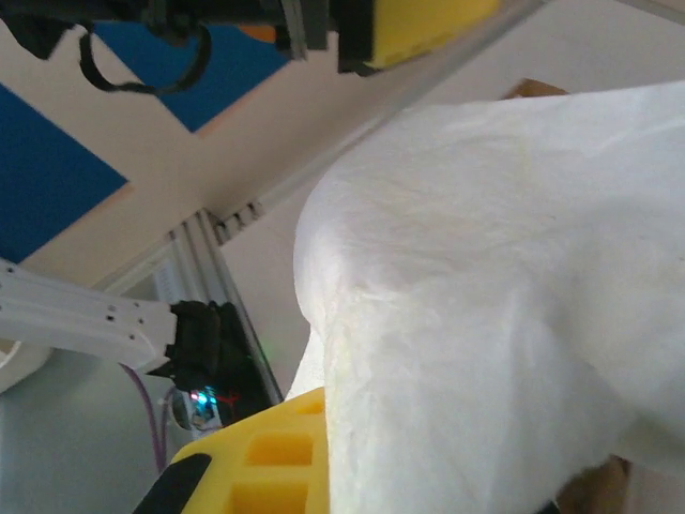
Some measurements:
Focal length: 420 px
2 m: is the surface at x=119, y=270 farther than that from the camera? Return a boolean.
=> False
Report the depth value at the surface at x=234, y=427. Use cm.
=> 7.2 cm.
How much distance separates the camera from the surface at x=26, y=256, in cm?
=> 65.6 cm.
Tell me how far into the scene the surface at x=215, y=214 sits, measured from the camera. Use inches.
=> 30.0 in.
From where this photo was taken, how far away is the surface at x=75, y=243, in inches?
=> 26.9 in.
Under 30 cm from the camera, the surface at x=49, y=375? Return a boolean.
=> False
